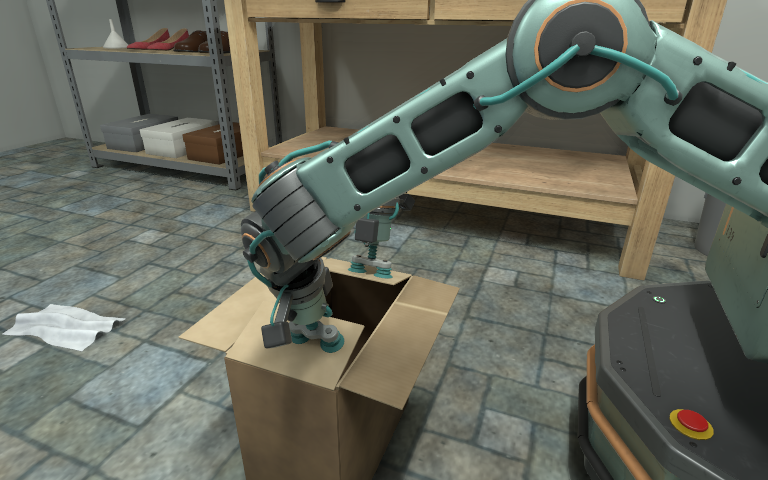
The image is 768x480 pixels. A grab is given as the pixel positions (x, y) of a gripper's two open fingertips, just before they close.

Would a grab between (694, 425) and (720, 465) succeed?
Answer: No

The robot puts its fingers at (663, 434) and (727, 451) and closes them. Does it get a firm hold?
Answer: No

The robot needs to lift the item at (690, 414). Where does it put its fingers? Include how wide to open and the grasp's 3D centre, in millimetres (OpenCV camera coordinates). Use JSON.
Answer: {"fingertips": [[667, 413], [716, 436]], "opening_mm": 54, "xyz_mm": [384, 231, 578]}

